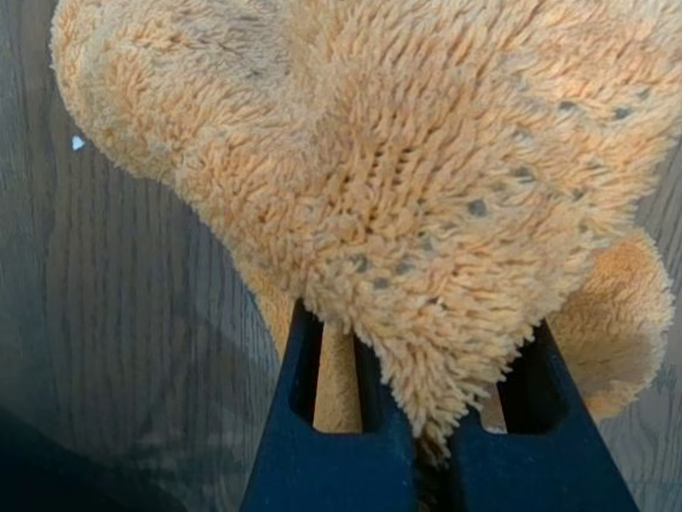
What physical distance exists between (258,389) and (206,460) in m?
0.072

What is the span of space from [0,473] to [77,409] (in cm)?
7.1

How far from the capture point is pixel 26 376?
50.5 centimetres

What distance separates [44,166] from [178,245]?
0.090 meters

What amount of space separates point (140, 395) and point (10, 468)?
90 mm

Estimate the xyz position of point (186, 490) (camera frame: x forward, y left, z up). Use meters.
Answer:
(0.550, 0.113, -0.167)

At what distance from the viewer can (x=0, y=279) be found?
0.472 m

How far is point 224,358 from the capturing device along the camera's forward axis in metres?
0.499

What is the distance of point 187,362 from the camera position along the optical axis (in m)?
0.500

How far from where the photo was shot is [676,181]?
44.4cm

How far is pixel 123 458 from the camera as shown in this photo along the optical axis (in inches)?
21.11

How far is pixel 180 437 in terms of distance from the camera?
1.733ft

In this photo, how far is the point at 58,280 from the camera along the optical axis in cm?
47.2

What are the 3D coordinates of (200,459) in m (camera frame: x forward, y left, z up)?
(0.537, 0.100, -0.141)
